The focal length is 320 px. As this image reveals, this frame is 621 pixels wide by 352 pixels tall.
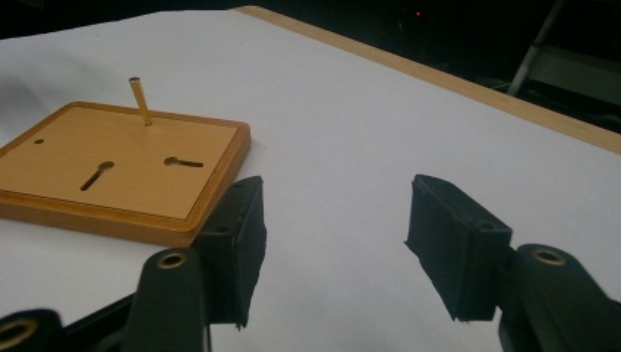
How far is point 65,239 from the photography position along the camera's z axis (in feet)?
0.672

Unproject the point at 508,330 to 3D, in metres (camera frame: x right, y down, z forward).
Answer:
(0.041, 0.032, 0.065)

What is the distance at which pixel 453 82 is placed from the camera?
0.425m

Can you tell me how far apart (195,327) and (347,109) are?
0.317 metres

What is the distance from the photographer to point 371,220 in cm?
23.1

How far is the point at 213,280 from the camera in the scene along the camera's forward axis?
7.2 centimetres

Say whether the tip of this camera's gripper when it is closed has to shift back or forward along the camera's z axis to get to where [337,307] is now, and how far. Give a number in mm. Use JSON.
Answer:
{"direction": "forward", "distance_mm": 70}

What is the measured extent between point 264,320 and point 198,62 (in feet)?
1.147

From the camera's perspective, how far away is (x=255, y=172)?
0.864 ft

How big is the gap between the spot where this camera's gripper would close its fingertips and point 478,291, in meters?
0.054

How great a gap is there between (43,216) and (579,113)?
1.876 meters

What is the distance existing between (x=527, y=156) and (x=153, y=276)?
0.341m

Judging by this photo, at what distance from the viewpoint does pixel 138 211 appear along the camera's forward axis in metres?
0.200

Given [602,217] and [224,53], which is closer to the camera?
[602,217]

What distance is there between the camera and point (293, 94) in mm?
363

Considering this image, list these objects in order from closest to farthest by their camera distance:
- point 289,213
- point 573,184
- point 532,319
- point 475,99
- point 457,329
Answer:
point 532,319, point 457,329, point 289,213, point 573,184, point 475,99

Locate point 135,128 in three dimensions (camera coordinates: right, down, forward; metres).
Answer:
(-0.146, -0.040, 0.265)

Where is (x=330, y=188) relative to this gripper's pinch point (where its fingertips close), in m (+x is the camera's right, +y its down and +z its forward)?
(0.007, 0.004, 0.142)

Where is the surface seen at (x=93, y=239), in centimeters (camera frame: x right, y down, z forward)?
(-14.1, 4.2, 20.6)

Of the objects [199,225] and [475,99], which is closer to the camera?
[199,225]

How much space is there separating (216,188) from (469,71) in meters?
1.799

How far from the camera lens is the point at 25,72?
36.1 cm

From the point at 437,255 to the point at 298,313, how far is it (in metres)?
0.117

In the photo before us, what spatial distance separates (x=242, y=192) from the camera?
9.1cm

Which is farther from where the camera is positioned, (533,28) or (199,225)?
(533,28)

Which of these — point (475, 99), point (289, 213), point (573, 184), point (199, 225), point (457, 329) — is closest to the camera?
point (457, 329)

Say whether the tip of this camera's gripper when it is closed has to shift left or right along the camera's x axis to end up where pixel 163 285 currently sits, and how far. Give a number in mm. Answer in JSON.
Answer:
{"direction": "left", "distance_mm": 36}
